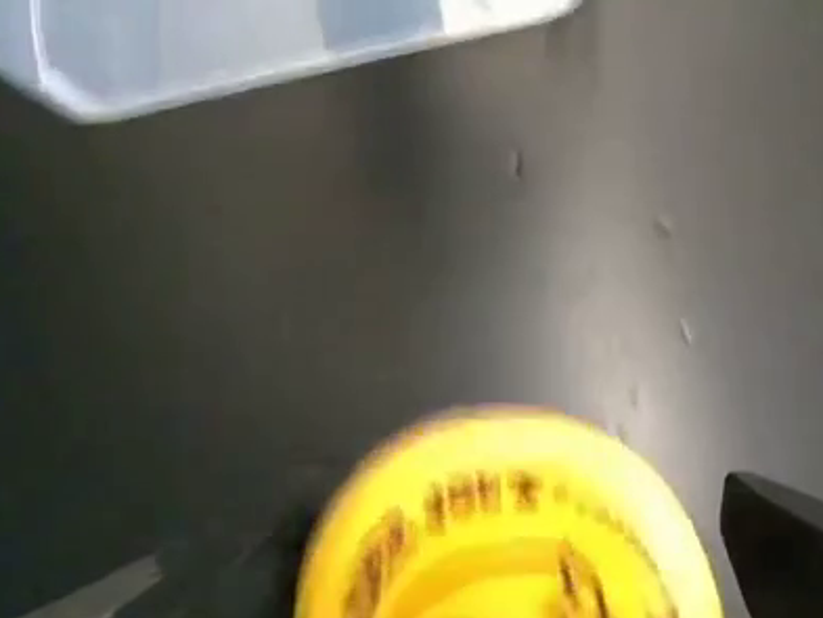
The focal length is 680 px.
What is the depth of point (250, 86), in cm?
20.5
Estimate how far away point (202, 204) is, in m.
0.200
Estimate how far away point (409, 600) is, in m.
0.075
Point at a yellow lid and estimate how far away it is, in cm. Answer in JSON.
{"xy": [507, 587], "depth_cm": 7.5}
